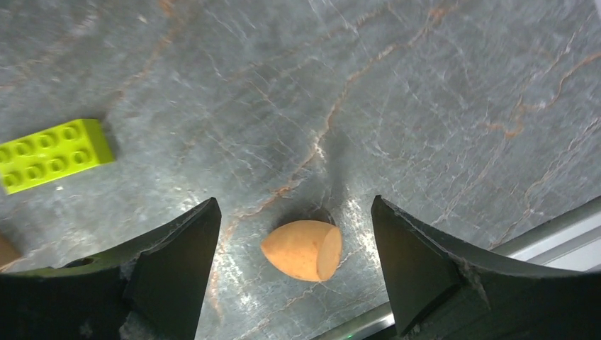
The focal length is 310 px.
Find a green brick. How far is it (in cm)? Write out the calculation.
Position in the image: (63, 150)
Opposite edges: (44, 130), (60, 177)
Apparent size = √((60 − 44)² + (177 − 130)²) = 50 px
True size ≈ 3.1 cm
Depth = focal length × true size / apparent size = 310 × 3.1 / 50 = 19.2 cm
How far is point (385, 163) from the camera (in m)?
0.222
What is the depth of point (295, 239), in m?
0.195
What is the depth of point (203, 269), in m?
0.122
